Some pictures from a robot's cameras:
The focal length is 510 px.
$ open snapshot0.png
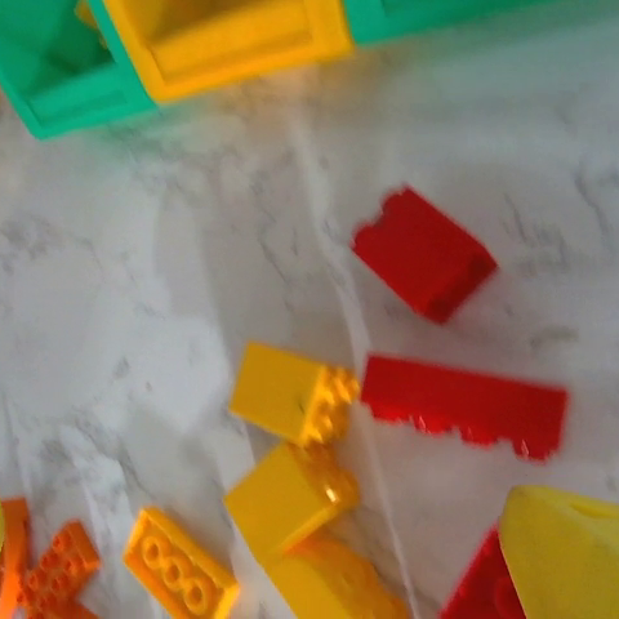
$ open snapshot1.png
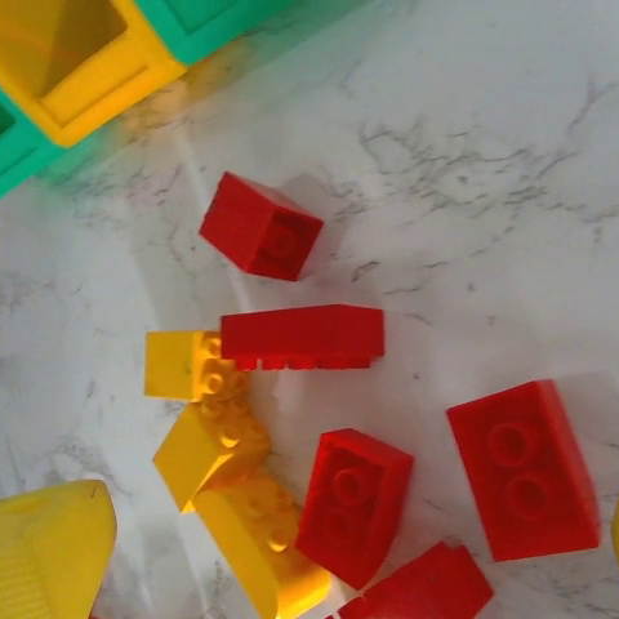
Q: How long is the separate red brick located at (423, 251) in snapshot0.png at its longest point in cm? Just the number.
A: 4.7
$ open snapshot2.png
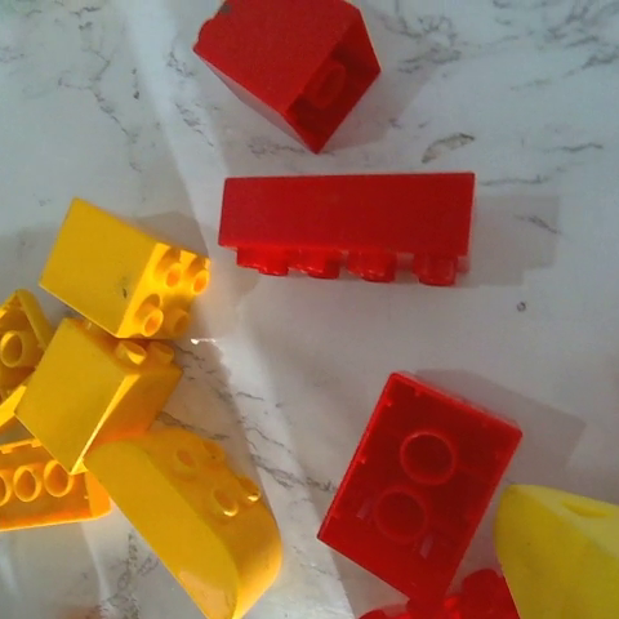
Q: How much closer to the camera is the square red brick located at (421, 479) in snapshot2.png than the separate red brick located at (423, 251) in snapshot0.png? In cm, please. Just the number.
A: 5.7
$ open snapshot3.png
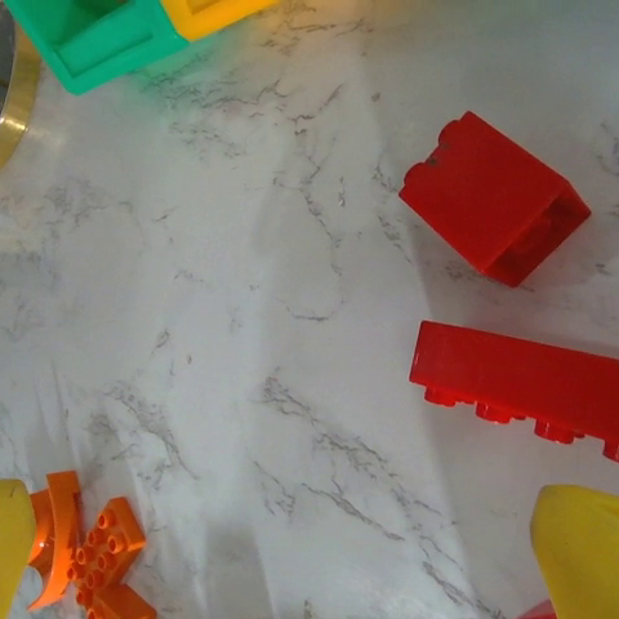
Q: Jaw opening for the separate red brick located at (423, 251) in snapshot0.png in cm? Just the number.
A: 3.1
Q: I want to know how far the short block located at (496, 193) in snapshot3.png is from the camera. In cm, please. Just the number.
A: 14.0
